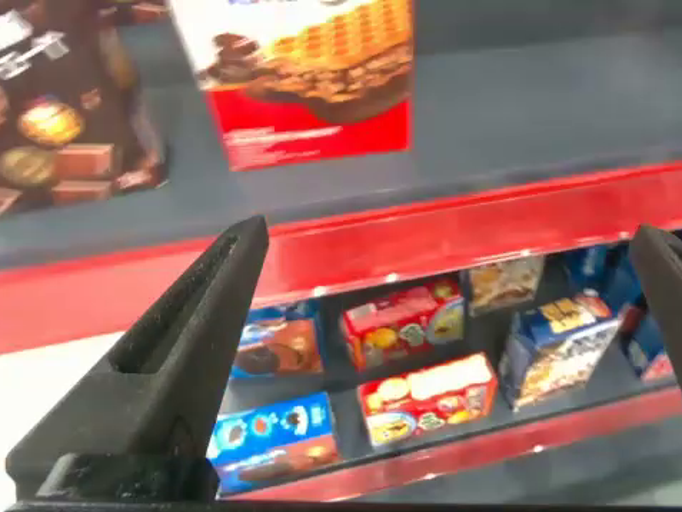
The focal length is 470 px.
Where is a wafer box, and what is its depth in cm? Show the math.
Pixel: (302, 62)
Endpoints: (199, 85), (411, 85)
Size in pixels = 411 - 199 = 212 px
Actual size ~ 9.9 cm
Depth = focal length * actual size / size in pixels = 470 * 9.9 / 212 = 21.9 cm
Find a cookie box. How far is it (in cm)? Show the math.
Pixel: (435, 398)
Endpoints: (365, 416), (495, 382)
Size in pixels = sqrt((495 - 365)**2 + (416 - 382)**2) = 134 px
Actual size ~ 14.8 cm
Depth = focal length * actual size / size in pixels = 470 * 14.8 / 134 = 51.9 cm
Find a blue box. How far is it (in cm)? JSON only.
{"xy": [273, 441], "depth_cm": 47.4}
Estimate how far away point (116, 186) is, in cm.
23.4
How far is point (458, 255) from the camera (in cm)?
25.6
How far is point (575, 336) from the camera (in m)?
0.488
